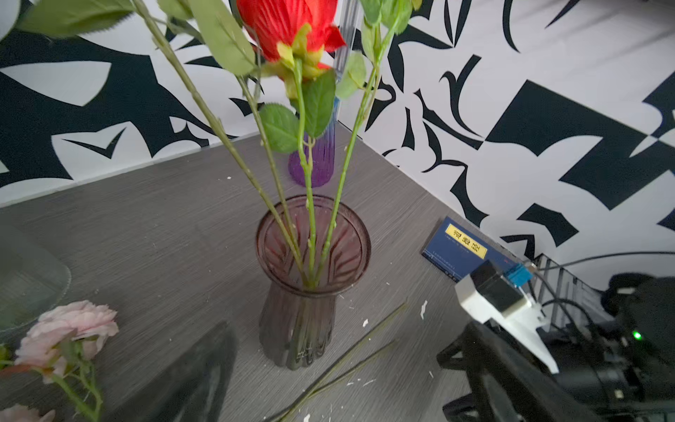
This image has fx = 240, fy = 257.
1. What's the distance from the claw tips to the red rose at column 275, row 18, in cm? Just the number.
17.2
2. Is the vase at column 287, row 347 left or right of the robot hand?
left
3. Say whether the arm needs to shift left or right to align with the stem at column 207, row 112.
left
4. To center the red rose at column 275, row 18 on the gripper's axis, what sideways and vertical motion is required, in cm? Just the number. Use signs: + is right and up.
(-4.2, 11.7)
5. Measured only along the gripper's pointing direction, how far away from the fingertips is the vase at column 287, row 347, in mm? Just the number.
110
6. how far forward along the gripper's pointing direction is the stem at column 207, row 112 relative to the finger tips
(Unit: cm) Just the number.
9.6
